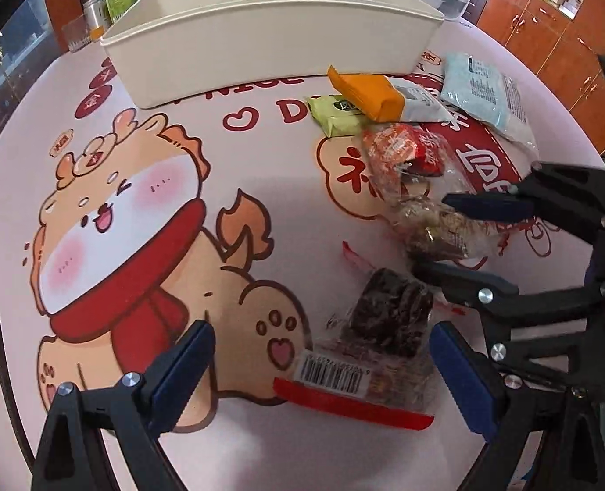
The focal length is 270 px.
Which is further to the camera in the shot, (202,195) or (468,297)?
(202,195)

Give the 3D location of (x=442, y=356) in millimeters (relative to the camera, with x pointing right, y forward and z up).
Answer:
(56, 92, -45)

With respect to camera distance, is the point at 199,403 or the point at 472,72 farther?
the point at 472,72

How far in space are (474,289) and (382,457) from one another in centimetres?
10.2

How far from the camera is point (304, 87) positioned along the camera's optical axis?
0.712 feet

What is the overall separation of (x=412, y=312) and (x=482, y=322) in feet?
0.119

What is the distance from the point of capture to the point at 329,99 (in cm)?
18.7

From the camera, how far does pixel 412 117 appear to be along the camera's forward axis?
0.578 ft

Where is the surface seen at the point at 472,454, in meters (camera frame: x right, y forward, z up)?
(0.104, 0.104, -0.132)

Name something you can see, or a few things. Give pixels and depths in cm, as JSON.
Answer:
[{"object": "red scarf", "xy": [132, 282], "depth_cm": 14.0}, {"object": "cream bin", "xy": [273, 40], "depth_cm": 17.4}, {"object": "small green packet", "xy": [336, 111], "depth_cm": 18.0}, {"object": "dark brownie-like snack", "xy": [391, 307], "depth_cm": 12.4}]

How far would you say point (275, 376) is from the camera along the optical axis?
125 mm

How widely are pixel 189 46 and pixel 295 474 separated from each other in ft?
0.963

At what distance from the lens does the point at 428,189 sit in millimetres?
157

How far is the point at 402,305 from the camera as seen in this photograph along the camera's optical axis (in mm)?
124

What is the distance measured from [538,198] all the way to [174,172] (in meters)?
0.231

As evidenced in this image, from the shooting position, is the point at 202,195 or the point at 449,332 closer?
the point at 449,332

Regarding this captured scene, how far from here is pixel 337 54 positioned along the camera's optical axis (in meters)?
0.202

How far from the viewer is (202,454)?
105mm
